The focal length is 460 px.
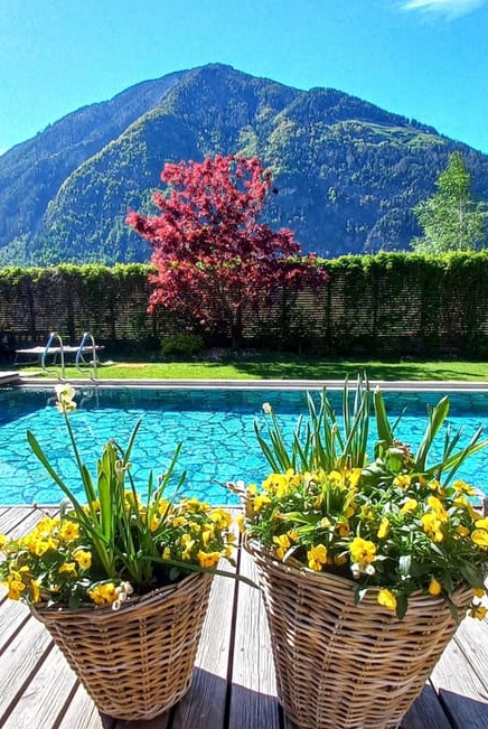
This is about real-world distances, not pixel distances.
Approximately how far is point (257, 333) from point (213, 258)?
2393 mm

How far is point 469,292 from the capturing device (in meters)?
10.7

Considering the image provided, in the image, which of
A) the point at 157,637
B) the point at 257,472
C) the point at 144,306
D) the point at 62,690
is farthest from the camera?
the point at 144,306

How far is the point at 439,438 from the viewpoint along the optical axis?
5405 millimetres

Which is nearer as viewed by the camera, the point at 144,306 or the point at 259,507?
the point at 259,507

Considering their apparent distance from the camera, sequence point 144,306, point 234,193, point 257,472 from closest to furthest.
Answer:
point 257,472 < point 234,193 < point 144,306

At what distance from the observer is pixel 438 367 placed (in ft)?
29.5

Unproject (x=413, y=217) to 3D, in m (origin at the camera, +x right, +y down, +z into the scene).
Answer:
(26.37, -22.86, 71.21)

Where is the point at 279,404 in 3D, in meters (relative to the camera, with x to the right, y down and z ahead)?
(0.52, 0.59, 6.82)

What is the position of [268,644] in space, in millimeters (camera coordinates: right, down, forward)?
(80, 928, 1527)

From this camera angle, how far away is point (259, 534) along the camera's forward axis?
1.10 m

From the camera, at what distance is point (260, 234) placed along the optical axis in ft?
32.0

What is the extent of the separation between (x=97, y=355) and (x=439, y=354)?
8.16 m

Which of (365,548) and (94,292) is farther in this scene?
(94,292)

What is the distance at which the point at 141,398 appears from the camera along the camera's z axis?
23.3 ft

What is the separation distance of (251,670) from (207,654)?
0.51 ft

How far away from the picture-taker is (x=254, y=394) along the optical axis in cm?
713

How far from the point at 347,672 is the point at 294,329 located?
10.4 meters

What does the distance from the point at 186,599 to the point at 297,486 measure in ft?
1.22

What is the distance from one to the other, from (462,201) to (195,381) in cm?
2608

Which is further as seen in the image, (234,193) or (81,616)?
(234,193)

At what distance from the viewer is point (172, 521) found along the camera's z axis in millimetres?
1194

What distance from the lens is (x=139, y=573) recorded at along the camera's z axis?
1.08 meters
